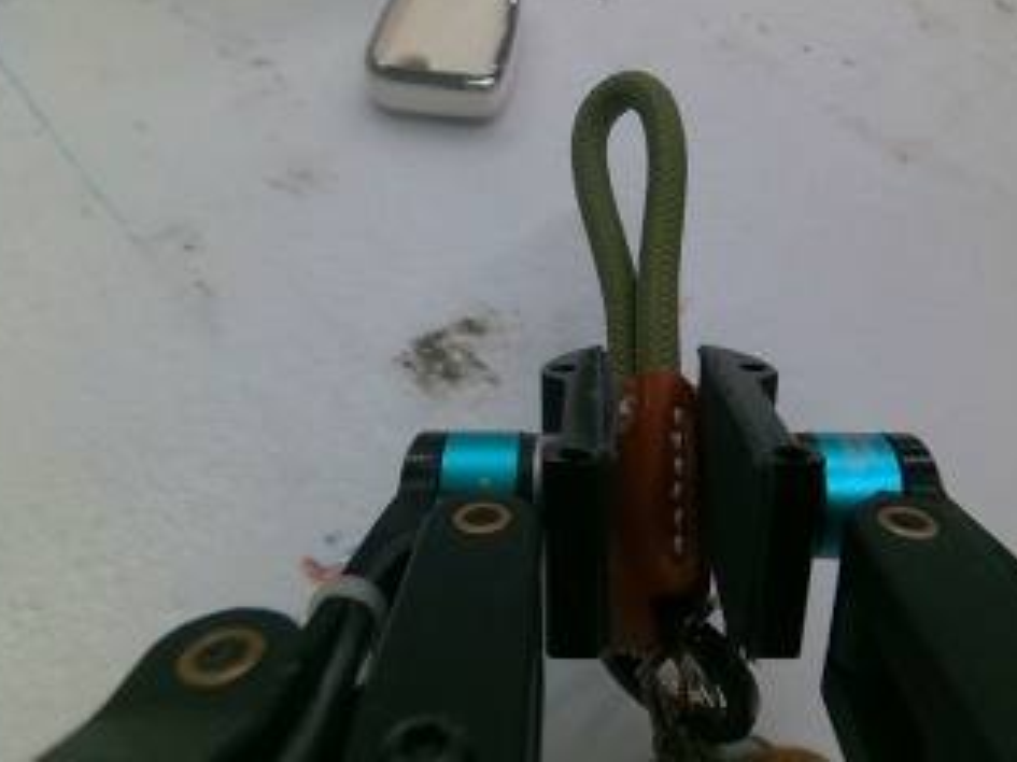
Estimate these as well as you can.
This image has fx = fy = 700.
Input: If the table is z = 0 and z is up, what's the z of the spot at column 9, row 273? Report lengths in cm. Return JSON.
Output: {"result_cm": 0.0}
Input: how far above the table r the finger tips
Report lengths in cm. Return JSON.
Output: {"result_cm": 3.7}
